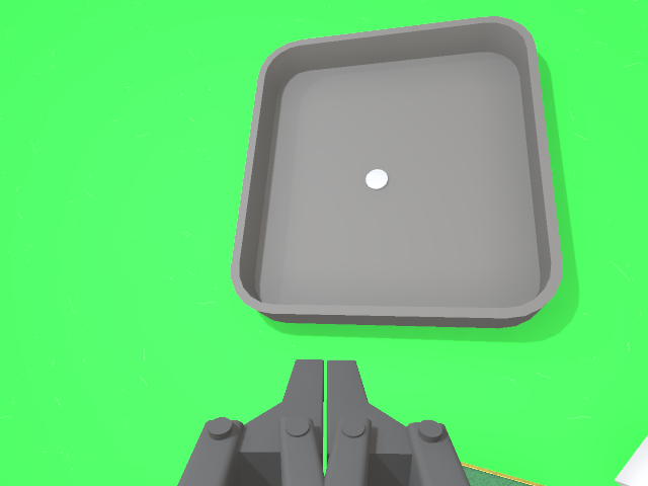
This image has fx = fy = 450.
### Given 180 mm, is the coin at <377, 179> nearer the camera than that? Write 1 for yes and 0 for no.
0

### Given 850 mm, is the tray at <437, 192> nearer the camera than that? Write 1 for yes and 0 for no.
1

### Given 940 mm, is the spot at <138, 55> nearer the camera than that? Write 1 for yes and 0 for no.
1

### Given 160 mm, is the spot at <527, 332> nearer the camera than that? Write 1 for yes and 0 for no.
0

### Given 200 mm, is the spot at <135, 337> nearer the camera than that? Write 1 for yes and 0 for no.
0

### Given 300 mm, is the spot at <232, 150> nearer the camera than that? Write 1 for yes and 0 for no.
0

